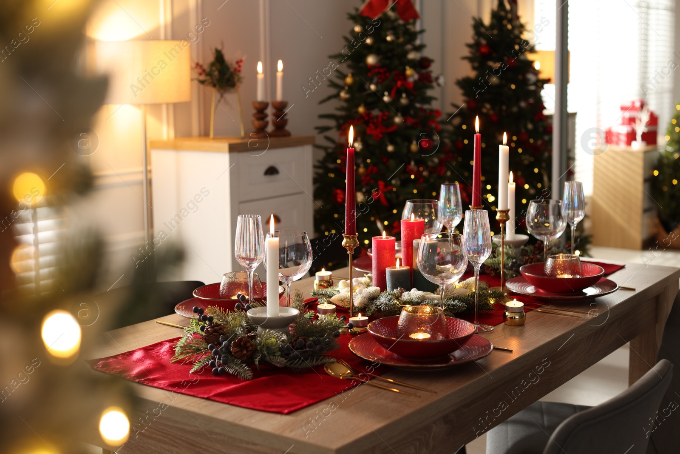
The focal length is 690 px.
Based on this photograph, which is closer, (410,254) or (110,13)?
(110,13)

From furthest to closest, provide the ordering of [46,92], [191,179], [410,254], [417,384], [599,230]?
1. [599,230]
2. [191,179]
3. [410,254]
4. [417,384]
5. [46,92]

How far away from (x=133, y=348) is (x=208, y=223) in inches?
72.5

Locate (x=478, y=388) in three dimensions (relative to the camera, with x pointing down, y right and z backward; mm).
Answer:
(279, 239, -1185)

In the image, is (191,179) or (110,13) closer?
(110,13)

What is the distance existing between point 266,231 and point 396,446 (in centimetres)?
224

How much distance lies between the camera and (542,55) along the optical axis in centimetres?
453

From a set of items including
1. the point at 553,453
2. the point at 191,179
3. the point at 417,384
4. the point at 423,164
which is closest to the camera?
the point at 553,453

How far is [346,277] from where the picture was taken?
6.73 feet

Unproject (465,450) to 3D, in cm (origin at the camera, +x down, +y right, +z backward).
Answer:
(62, 35, -191)

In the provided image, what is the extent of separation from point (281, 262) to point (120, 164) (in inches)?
17.2

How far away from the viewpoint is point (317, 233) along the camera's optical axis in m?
4.05

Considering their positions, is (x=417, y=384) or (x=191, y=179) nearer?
(x=417, y=384)

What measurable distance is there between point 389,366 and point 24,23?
1012 mm

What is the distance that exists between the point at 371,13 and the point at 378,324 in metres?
2.61

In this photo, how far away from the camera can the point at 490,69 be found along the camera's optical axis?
14.6 ft

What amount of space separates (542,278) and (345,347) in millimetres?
594

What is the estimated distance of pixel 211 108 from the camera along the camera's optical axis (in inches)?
134

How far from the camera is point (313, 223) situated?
13.3 ft

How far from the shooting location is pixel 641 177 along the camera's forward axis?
4.74m

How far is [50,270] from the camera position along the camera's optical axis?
0.35m

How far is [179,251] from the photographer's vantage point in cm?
36

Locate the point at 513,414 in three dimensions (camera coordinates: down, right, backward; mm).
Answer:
(371, 344, -1363)
